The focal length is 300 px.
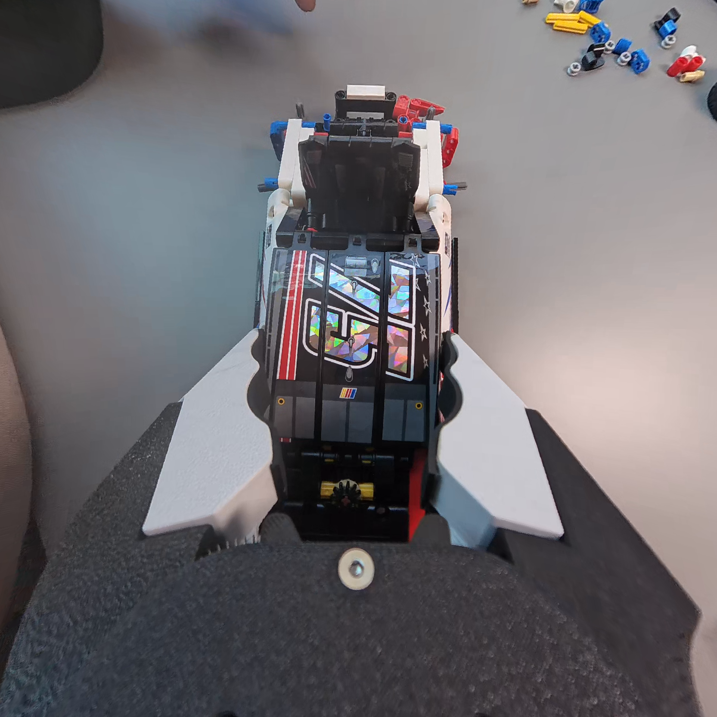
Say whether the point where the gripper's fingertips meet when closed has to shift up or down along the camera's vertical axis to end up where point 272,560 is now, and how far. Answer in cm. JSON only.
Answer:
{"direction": "down", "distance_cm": 4.8}

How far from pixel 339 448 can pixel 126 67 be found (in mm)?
316

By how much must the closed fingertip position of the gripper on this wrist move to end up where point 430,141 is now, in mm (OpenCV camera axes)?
(39, -105, 12)

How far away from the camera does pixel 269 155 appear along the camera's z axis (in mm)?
213

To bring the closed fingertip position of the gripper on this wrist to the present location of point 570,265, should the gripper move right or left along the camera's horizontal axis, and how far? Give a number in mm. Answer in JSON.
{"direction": "right", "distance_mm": 141}

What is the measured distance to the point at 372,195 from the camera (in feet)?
0.452

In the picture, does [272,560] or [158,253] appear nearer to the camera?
[272,560]

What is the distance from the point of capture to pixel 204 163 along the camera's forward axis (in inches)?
8.33

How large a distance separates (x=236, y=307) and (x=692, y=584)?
317 millimetres

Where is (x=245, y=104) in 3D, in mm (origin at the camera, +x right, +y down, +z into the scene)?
(-82, -184, 218)

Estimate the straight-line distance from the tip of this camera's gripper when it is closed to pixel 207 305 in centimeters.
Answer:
11.1

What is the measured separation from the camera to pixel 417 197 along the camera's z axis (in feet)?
0.500

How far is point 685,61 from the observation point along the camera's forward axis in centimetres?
21.3

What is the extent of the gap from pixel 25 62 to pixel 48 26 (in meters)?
0.030

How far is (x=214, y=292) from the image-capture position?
0.651 feet

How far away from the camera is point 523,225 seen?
204 mm

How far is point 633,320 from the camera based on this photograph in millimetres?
194

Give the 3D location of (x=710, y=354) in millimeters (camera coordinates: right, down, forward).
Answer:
(224, -2, 191)

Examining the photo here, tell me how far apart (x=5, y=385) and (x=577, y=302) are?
1.161 ft

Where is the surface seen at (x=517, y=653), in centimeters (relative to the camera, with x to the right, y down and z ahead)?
(2.2, 4.0, 4.1)

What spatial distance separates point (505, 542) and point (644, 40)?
0.368 m

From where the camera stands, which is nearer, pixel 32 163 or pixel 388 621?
pixel 388 621

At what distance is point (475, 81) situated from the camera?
0.220 meters

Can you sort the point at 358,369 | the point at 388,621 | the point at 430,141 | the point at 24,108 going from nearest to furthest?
the point at 388,621 < the point at 358,369 < the point at 430,141 < the point at 24,108

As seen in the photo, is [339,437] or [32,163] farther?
[32,163]

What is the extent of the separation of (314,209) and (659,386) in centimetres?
23.2

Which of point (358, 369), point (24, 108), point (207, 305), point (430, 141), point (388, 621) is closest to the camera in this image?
point (388, 621)
